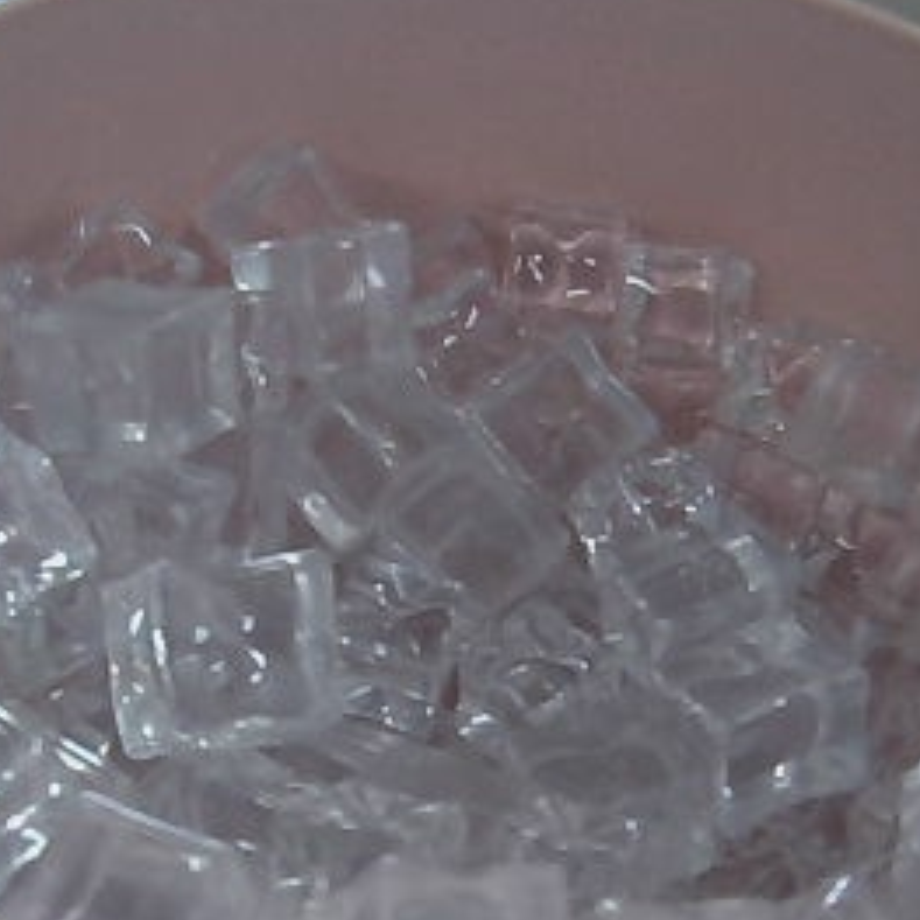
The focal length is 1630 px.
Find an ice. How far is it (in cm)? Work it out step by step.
Pixel: (225, 648)
Endpoints: (111, 663), (334, 643)
Size in pixels = √((334 - 111)² + (663 - 643)²) = 224 px
True size ≈ 3.0 cm
Distance from the camera = focal length · true size / size in pixels = 1630 · 3.0 / 224 = 21.8 cm
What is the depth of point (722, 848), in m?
0.22
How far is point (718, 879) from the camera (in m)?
0.22
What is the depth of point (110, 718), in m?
0.20
